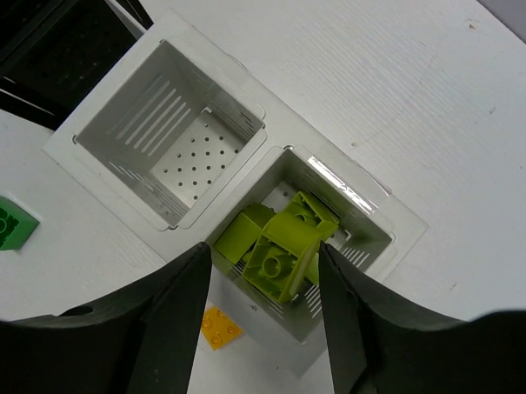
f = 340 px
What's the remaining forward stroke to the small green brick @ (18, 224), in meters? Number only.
0.094
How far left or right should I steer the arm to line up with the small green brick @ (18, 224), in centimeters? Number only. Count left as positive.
22.1
